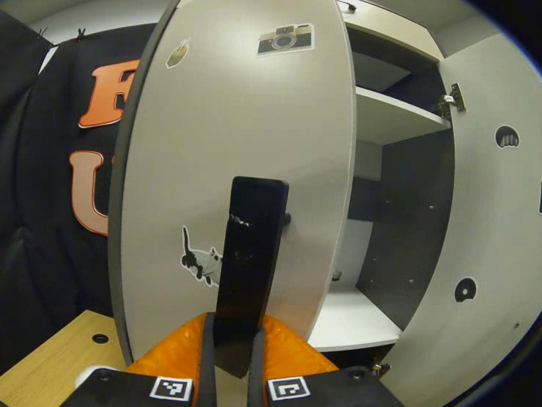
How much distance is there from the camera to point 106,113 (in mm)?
472

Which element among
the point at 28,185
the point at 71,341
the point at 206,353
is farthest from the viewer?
the point at 28,185

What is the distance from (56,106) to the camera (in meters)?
0.413

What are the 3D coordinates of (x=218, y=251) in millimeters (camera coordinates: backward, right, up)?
(-143, -33, -35)

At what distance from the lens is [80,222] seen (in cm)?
48.7

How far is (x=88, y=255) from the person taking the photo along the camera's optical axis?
494 millimetres

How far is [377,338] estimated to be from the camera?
0.284m

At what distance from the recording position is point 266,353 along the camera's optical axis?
0.089 meters

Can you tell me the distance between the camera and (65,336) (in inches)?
12.01

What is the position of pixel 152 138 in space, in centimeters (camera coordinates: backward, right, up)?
(-16.5, -9.3, 6.1)

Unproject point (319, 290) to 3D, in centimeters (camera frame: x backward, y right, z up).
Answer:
(-12.3, 2.9, -5.5)

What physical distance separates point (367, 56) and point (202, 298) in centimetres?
47.0

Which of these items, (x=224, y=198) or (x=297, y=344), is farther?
(x=224, y=198)

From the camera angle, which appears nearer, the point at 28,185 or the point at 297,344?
the point at 297,344

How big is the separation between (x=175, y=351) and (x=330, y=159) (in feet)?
0.445

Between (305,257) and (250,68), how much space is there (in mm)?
143

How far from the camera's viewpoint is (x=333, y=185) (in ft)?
0.402

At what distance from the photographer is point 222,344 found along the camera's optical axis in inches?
4.28

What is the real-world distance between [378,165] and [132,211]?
0.525m

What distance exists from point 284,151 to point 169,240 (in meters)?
0.107

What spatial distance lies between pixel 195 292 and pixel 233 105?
0.485 ft

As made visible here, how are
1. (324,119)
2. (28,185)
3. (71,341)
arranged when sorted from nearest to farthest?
(324,119) < (71,341) < (28,185)

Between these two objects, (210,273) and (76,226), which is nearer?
(210,273)
